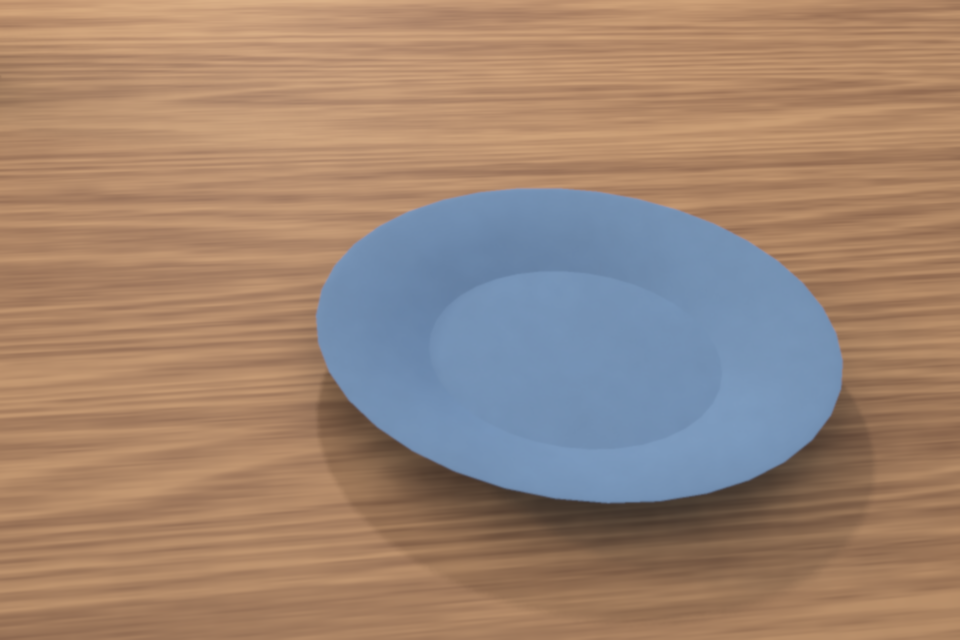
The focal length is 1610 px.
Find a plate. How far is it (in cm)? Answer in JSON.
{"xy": [579, 345], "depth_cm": 56.8}
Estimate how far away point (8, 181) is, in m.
0.63
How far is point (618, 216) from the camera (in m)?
0.62
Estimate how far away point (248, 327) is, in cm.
56.8
